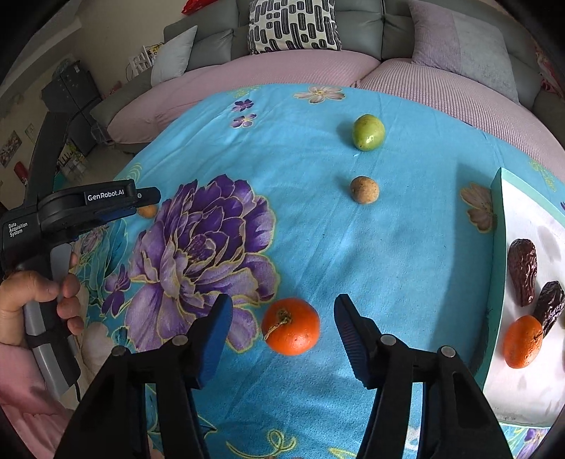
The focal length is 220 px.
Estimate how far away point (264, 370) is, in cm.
12.0
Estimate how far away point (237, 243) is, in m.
0.175
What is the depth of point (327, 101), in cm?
27.8
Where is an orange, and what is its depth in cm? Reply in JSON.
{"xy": [290, 326], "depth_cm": 11.0}
